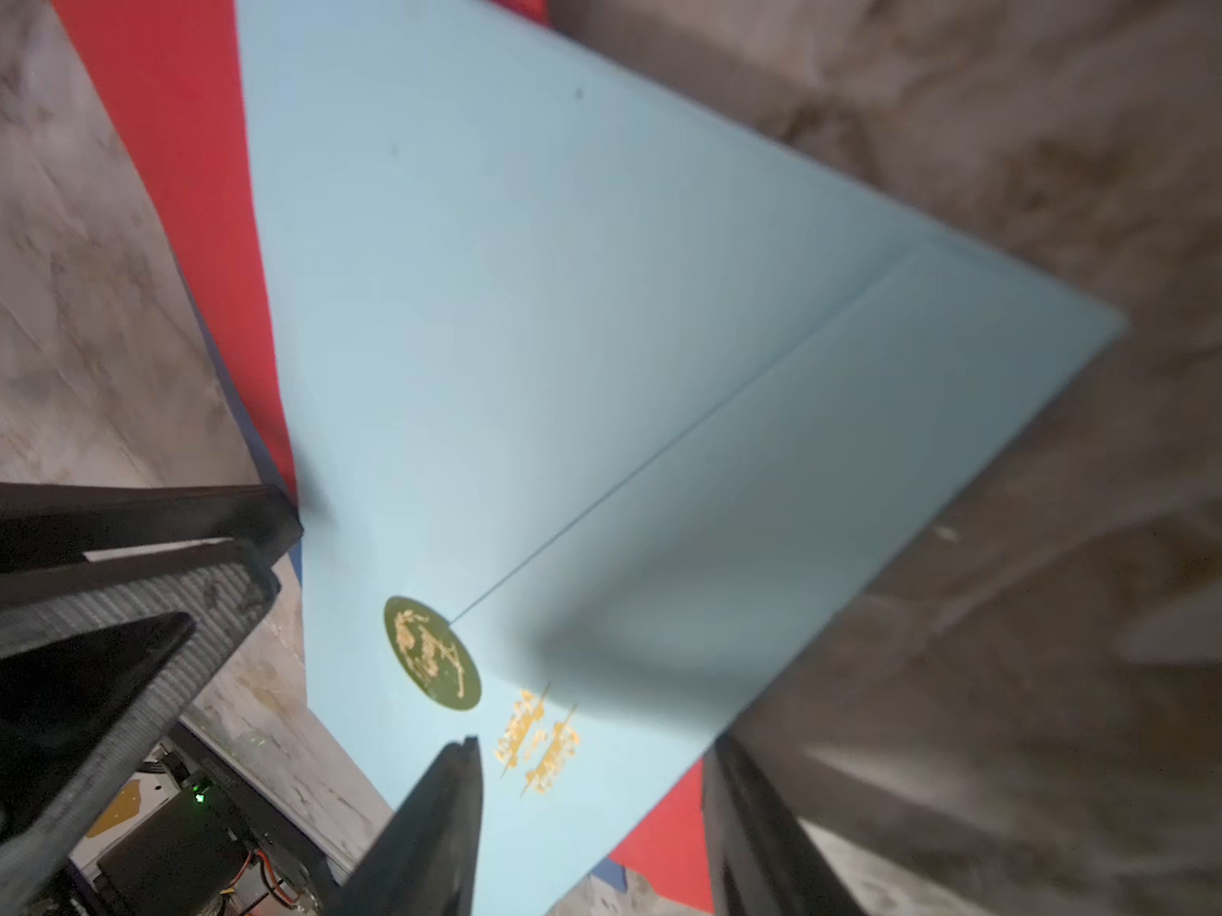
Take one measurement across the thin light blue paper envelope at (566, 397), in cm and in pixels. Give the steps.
Actual size ≈ 11.7 cm
Edges: (243, 82), (812, 637)
Size in pixels = √((812 − 243)² + (637 − 82)²) = 795 px
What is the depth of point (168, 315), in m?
0.140
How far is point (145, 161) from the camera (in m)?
0.111
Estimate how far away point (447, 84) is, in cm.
6.5
